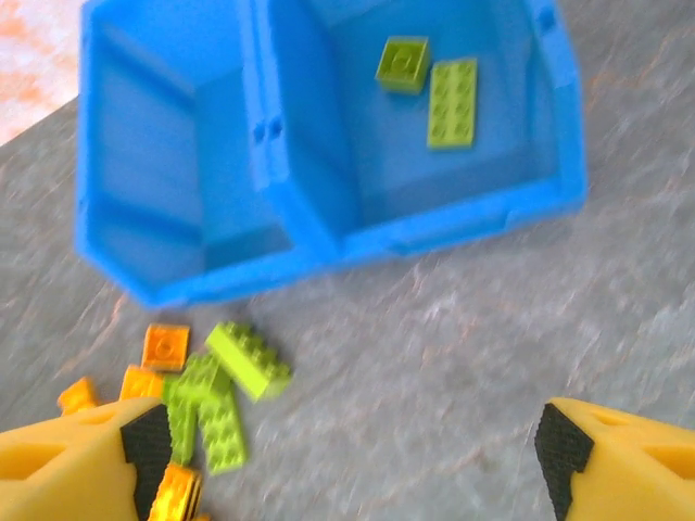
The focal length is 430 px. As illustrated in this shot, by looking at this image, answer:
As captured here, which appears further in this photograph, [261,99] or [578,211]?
[578,211]

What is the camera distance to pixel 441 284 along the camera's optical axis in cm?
29.5

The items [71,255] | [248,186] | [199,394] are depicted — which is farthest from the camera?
[71,255]

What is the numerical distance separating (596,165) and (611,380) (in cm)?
13.4

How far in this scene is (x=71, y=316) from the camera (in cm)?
42.9

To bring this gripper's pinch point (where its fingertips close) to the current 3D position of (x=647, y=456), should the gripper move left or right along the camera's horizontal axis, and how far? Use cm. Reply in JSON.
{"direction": "right", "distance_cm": 4.6}

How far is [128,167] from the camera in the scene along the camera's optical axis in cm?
32.6

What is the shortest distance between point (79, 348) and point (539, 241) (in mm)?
427

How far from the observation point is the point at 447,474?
0.270 m

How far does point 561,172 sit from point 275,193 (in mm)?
148

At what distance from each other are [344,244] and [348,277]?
0.062 m

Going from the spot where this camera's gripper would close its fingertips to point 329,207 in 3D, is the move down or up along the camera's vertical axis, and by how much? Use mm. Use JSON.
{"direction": "up", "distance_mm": 67}

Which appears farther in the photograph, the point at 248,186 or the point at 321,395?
the point at 248,186

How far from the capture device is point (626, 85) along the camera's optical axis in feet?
0.902

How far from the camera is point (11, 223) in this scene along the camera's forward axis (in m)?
0.499

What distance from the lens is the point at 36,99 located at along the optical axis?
19.72 inches

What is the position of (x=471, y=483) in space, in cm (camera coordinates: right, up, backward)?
(7.5, -14.2, -26.4)

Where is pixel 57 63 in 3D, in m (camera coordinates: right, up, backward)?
(-0.326, 0.214, -0.464)

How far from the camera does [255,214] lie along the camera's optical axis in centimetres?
36.1

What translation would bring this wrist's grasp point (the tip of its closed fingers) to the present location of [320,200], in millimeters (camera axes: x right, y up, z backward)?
(-20, 70, -169)

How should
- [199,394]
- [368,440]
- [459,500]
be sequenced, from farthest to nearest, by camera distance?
1. [199,394]
2. [368,440]
3. [459,500]

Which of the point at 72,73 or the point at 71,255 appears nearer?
the point at 71,255

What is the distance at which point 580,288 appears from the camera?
0.861 ft

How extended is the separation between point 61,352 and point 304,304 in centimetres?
27.9

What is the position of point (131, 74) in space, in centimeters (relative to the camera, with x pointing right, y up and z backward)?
(-18.3, 15.2, -35.0)

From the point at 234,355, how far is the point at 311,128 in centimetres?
17.1

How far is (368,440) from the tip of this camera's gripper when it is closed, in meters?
0.220
